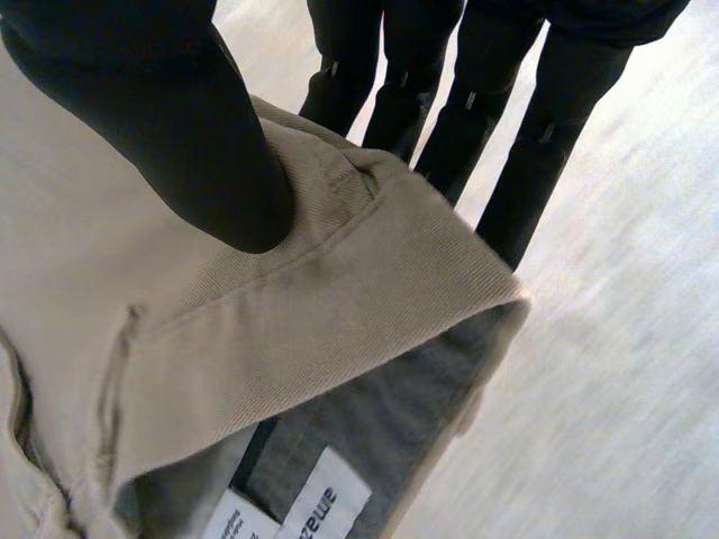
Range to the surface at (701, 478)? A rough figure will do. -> Its depth is about 45 centimetres.
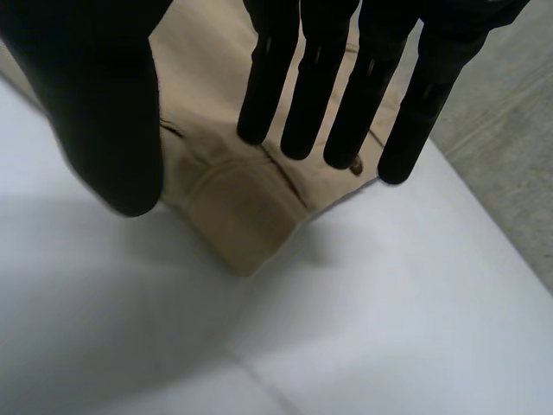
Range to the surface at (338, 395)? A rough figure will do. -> Its depth is about 15 centimetres.
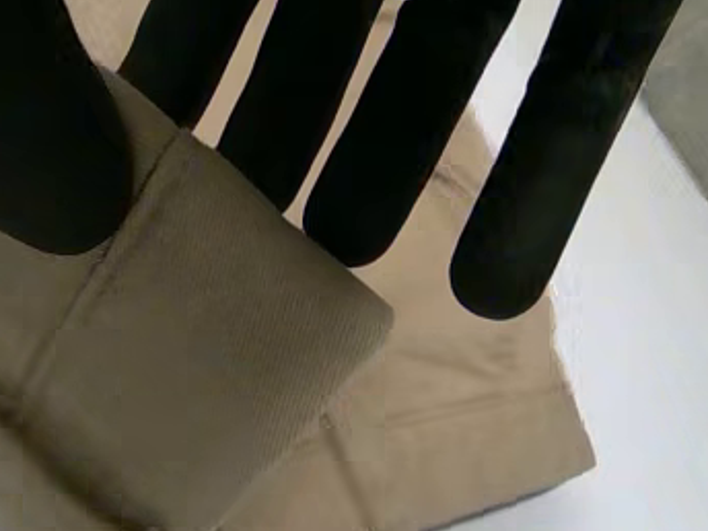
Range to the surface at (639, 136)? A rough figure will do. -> Its depth is about 68 centimetres.
